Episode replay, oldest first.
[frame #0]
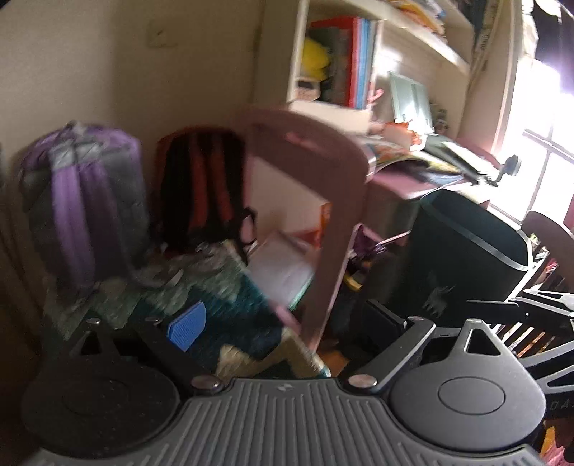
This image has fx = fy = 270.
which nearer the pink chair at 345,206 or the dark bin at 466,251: the dark bin
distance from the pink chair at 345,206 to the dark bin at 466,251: 23.7cm
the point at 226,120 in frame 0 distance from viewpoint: 73.4cm
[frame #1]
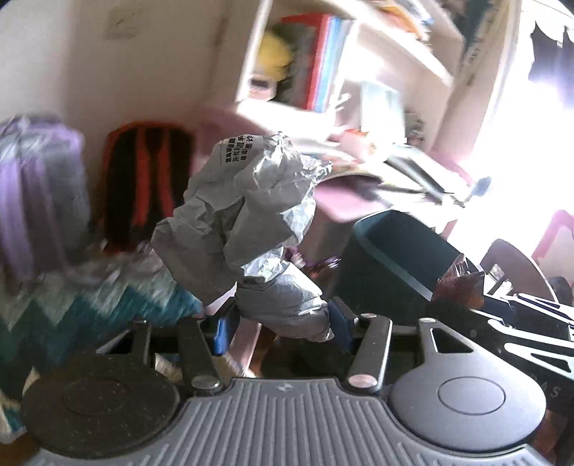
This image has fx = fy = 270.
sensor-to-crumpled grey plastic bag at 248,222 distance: 10.2cm
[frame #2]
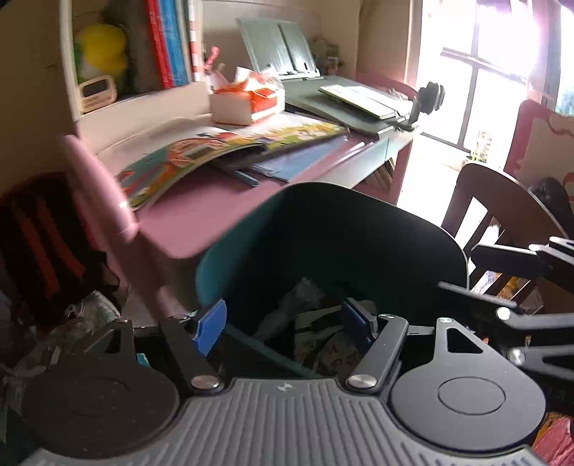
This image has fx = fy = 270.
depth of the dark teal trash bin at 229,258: 25.3cm
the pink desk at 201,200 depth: 28.5cm
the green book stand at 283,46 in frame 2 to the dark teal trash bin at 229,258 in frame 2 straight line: 77.3cm
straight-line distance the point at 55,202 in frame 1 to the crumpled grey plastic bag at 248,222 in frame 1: 58.3cm
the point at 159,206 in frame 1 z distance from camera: 67.6cm
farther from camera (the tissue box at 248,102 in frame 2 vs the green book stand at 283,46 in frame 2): the green book stand
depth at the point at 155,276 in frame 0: 63.7cm
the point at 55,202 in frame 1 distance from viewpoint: 42.3cm
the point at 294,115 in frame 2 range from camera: 49.3cm
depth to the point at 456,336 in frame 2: 7.6cm
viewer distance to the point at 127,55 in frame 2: 37.7cm
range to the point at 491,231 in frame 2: 39.1cm
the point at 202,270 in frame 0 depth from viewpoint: 71.1cm
